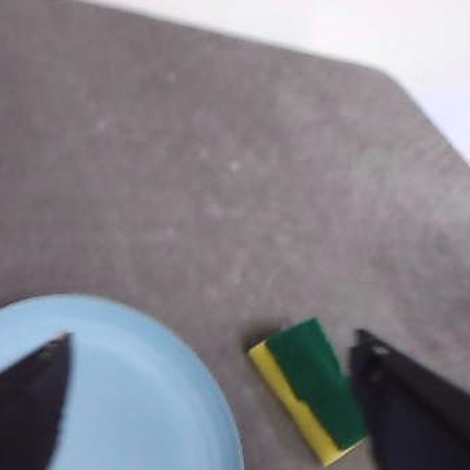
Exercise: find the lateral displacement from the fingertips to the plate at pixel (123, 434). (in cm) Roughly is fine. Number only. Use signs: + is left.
6
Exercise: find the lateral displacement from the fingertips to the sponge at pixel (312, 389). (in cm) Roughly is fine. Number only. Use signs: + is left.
-8
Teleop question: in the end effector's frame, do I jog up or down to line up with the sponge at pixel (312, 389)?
down
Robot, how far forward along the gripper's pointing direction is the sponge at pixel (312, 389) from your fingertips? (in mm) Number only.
298
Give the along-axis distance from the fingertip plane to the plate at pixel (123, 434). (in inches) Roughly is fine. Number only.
8
